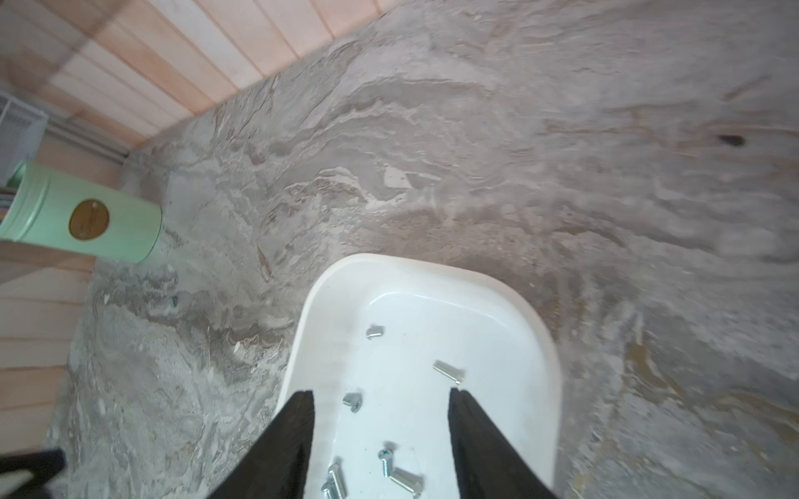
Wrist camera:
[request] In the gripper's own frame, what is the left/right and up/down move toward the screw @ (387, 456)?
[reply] To line the gripper up with the screw @ (387, 456) in its own frame, it should move 0.2 centimetres right and 14.5 centimetres down.
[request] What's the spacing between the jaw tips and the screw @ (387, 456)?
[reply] The distance separating the screw @ (387, 456) from the fingertips is 15.8 centimetres.
